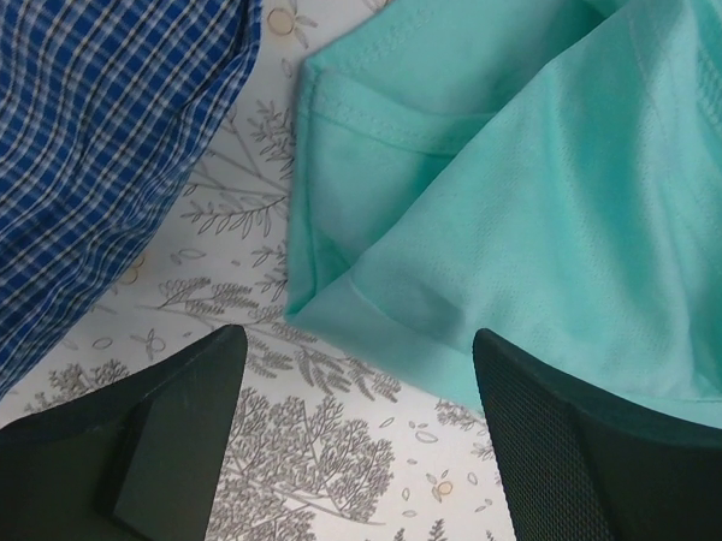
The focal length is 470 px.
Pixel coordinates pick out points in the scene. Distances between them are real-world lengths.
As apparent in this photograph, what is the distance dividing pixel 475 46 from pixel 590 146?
0.181ft

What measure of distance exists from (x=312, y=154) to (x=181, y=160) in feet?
0.17

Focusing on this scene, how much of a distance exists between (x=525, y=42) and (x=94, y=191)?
154 mm

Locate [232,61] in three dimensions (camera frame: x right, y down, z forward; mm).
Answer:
(-36, -58, 131)

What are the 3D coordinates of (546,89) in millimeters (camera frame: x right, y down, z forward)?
(60, -59, 154)

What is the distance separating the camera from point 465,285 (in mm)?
155

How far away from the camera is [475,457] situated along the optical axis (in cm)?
22.2

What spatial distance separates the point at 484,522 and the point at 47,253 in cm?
22.5

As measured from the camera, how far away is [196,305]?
18.1 centimetres

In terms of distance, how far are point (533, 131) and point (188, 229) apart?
0.411 ft

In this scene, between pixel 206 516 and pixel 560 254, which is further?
pixel 560 254

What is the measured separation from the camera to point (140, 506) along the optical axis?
0.08 m

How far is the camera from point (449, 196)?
0.505 ft

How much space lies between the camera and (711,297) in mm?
186

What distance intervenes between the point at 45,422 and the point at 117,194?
0.08 meters

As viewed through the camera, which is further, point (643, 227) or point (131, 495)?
point (643, 227)

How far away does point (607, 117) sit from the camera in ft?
0.48

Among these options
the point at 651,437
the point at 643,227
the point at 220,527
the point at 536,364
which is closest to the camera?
the point at 651,437

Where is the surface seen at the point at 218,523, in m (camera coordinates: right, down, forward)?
(-0.065, 0.115, 0.209)

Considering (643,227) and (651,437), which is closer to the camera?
(651,437)

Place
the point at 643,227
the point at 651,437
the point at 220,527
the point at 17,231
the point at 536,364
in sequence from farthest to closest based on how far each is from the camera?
1. the point at 220,527
2. the point at 643,227
3. the point at 17,231
4. the point at 536,364
5. the point at 651,437

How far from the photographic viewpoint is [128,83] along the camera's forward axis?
0.13 m

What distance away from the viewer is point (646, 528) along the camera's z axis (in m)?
0.06
